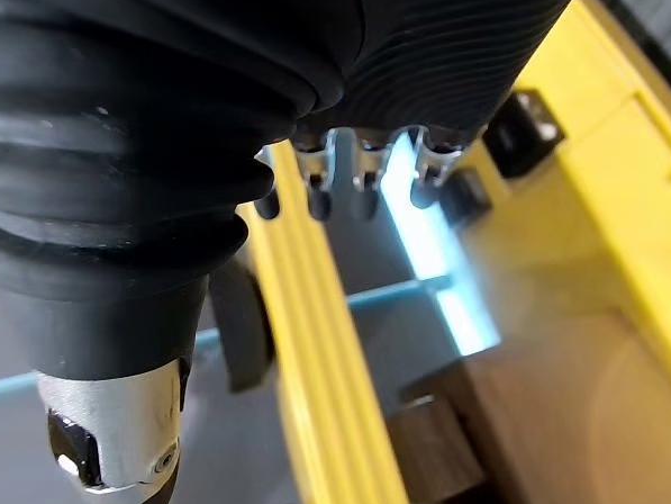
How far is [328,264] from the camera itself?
0.976 ft

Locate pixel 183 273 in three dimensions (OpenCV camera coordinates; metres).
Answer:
(-0.028, 0.004, 0.061)

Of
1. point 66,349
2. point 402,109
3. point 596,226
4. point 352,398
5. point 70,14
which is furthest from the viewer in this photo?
point 596,226

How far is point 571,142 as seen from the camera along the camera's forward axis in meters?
0.512

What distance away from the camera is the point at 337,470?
0.773 feet

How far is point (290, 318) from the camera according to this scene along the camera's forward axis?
0.871ft

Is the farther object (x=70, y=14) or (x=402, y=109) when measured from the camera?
(x=402, y=109)

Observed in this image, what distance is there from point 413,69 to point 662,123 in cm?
54.0

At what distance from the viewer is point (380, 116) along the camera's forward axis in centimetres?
8.9

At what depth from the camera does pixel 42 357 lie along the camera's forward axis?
0.061m

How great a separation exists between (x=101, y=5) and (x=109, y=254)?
0.113 feet

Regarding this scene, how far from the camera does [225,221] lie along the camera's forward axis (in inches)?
2.78

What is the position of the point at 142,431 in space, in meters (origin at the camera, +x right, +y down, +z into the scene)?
(-0.046, 0.043, 0.079)

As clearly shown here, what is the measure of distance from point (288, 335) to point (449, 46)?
0.742 ft

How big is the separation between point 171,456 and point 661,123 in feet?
1.976

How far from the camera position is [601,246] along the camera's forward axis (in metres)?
0.506

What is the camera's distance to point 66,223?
0.050 metres

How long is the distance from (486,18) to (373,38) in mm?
24

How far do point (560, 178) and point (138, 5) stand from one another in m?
0.630

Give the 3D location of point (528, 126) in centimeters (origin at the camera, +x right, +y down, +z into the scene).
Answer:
(30.5, -19.7, 54.7)

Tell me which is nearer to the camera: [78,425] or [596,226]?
[78,425]

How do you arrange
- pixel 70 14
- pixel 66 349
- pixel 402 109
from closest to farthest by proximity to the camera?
pixel 70 14
pixel 66 349
pixel 402 109

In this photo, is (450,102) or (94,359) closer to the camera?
(94,359)
